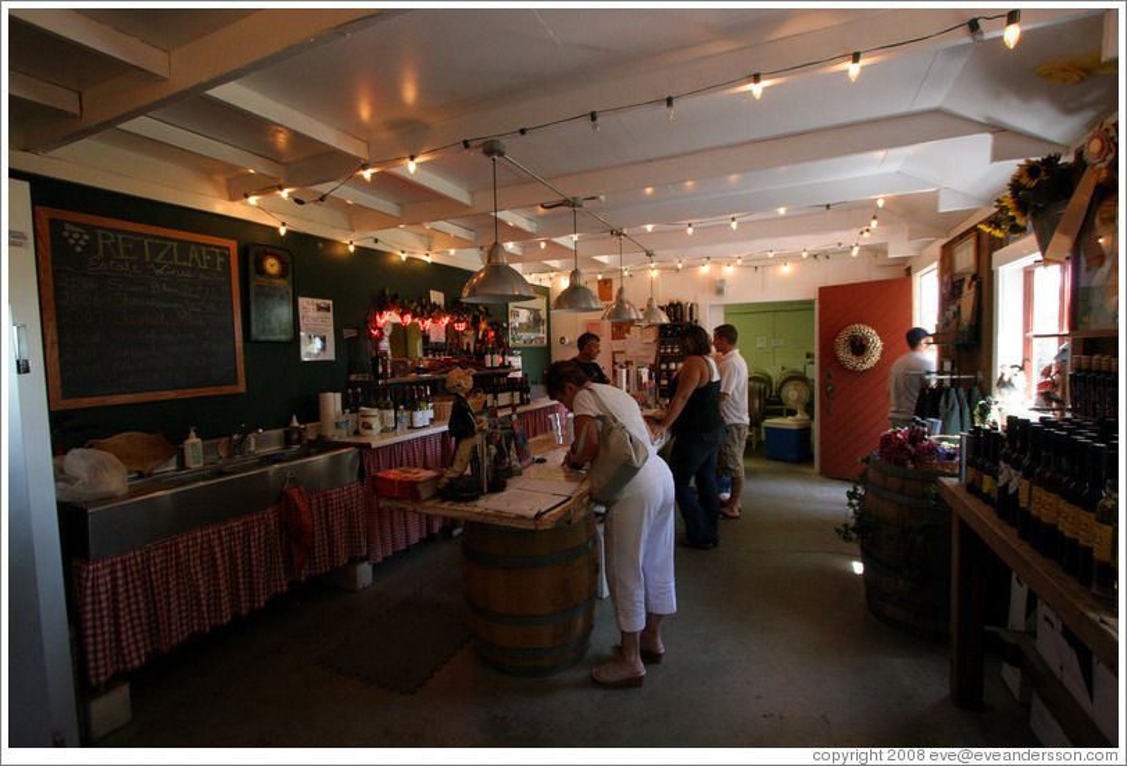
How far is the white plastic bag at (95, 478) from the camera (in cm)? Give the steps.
Edges: (53, 475), (128, 476)
True size ~ 37.1 cm
Apparent size = sqrt((128 - 53)**2 + (476 - 475)**2) = 75 px
Focal length ~ 500 px
Depth = focal length * true size / apparent size = 500 * 37.1 / 75 = 247.3 cm
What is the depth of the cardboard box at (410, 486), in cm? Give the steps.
Edges: (372, 480), (440, 483)
True size ~ 32.8 cm
Apparent size = sqrt((440 - 372)**2 + (483 - 480)**2) = 68 px
Depth = focal length * true size / apparent size = 500 * 32.8 / 68 = 241.2 cm
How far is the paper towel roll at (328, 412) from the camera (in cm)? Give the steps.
Edges: (330, 391), (331, 437)
True size ~ 37.5 cm
Apparent size = sqrt((331 - 330)**2 + (437 - 391)**2) = 46 px
Depth = focal length * true size / apparent size = 500 * 37.5 / 46 = 407.6 cm
